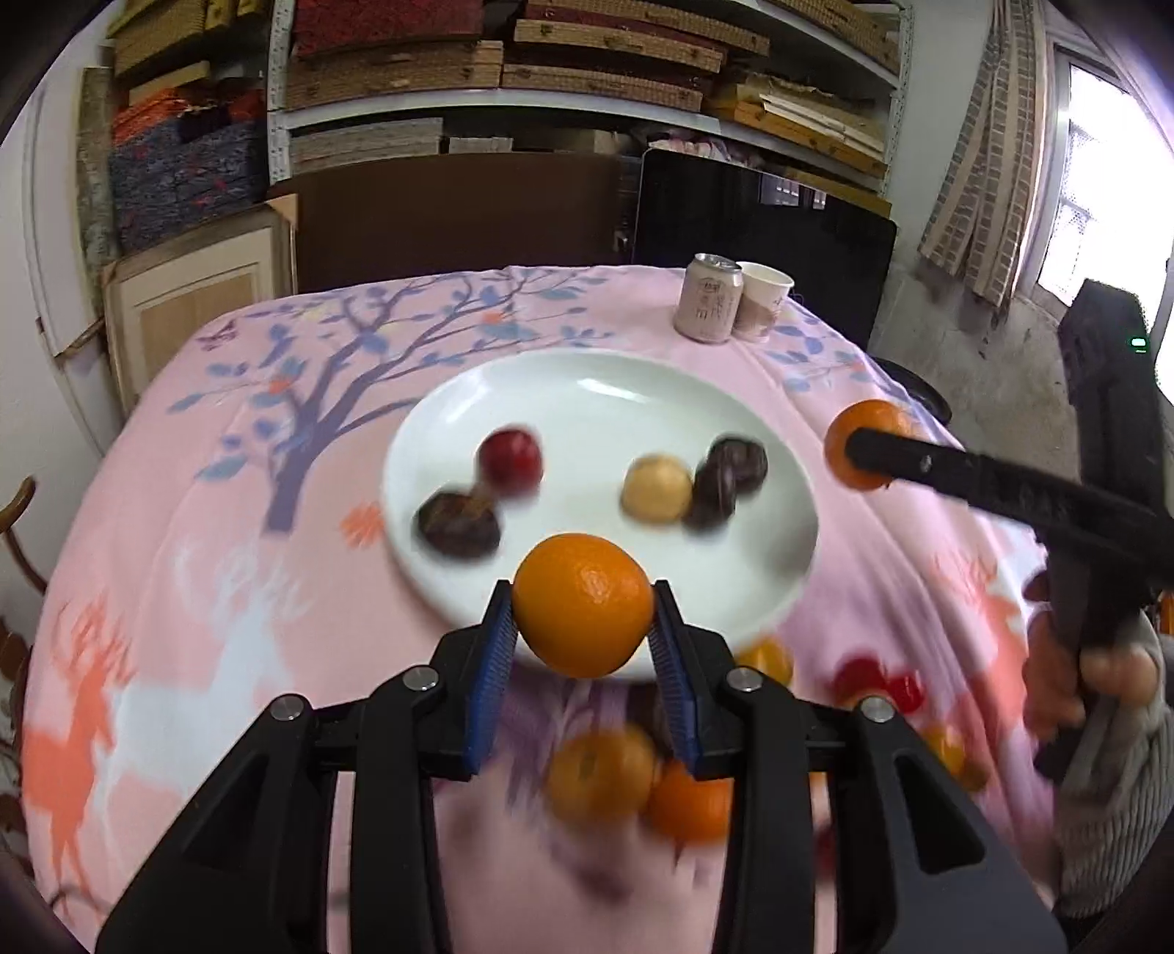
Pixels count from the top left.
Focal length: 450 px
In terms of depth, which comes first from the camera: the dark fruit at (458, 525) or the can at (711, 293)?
the dark fruit
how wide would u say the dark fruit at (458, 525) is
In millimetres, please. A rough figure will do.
43 mm
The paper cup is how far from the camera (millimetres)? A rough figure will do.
436 mm
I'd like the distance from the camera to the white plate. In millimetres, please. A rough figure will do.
334 mm
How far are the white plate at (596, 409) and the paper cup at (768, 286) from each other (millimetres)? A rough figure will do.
275 mm
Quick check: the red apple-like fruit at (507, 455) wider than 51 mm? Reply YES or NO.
NO
